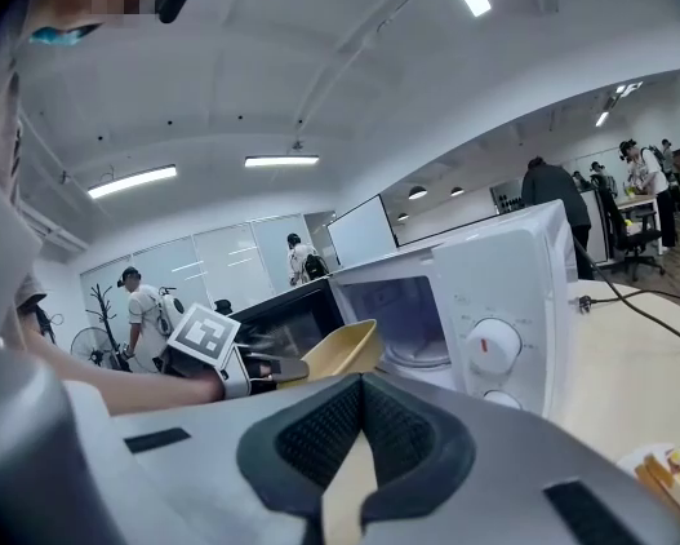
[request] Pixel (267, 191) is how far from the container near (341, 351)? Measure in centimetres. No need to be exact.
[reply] ~408 cm
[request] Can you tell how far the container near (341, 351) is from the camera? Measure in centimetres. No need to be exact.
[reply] It's 33 cm away.
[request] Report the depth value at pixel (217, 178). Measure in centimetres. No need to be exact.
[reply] Roughly 324 cm.
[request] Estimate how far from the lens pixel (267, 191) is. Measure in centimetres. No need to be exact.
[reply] About 371 cm.
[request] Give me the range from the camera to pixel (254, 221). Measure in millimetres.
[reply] I'd say 3558 mm.
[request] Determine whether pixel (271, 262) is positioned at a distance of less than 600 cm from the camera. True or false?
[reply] true
